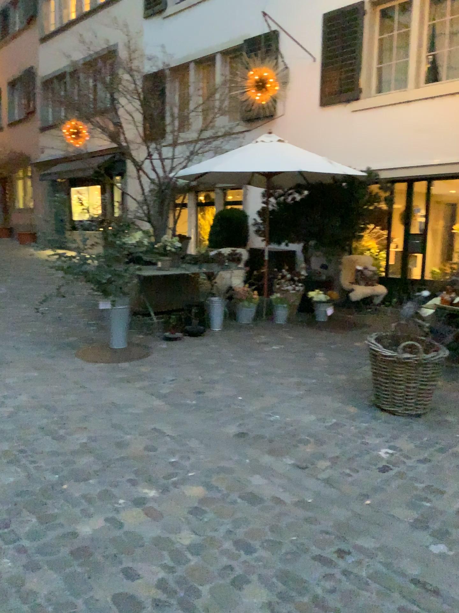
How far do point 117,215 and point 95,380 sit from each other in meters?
1.70

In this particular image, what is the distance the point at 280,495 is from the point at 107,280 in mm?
2812

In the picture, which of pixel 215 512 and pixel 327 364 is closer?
pixel 215 512

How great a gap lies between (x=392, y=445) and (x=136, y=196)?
312 cm

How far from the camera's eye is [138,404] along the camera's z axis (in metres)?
3.64

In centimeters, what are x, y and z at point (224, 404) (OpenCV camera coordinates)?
(-3, 77, 375)

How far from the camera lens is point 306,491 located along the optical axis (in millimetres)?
2607

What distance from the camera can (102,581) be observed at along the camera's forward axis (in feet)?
6.04

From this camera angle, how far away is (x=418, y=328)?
484 cm

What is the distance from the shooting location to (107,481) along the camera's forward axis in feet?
8.37

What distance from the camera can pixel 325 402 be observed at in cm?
388

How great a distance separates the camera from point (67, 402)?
141 inches

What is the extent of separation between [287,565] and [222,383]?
2.25 metres

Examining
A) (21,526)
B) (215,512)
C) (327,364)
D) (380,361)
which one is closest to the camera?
(21,526)

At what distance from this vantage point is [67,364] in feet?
14.6

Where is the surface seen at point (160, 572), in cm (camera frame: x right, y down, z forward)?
(-26, 103, 191)

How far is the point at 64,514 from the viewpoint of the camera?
2.24 metres

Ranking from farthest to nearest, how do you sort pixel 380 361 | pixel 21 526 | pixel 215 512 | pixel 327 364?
1. pixel 327 364
2. pixel 380 361
3. pixel 215 512
4. pixel 21 526

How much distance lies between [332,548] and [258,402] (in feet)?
5.65

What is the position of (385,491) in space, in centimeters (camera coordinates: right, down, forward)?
(82, 100, 265)

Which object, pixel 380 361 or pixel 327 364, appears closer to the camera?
pixel 380 361

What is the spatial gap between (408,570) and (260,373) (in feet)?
8.23
